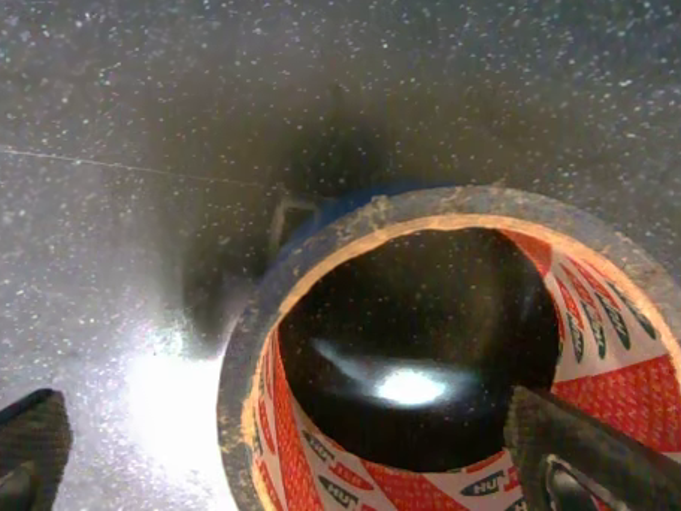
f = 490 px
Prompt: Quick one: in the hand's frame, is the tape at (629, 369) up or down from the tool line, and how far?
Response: 0.4 inches up

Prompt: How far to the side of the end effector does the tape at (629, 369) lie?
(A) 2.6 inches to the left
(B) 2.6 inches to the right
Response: (B)

